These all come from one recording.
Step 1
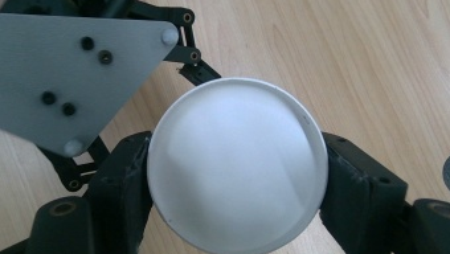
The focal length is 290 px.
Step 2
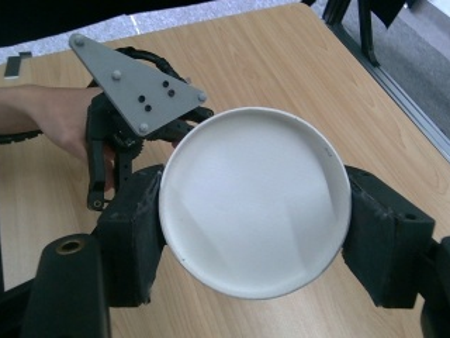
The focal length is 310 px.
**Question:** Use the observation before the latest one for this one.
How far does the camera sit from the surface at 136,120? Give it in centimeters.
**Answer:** 29.1 centimetres

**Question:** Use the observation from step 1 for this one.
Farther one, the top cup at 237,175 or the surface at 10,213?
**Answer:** the surface at 10,213

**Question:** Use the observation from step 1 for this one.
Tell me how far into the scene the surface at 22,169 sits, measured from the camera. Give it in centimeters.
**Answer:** 27.6 centimetres

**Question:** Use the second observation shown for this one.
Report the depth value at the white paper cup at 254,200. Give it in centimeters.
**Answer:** 9.0 centimetres

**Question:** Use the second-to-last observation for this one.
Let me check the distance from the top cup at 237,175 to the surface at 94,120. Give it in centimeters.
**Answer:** 6.2 centimetres

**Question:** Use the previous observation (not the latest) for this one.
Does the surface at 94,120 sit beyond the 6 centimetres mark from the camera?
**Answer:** yep

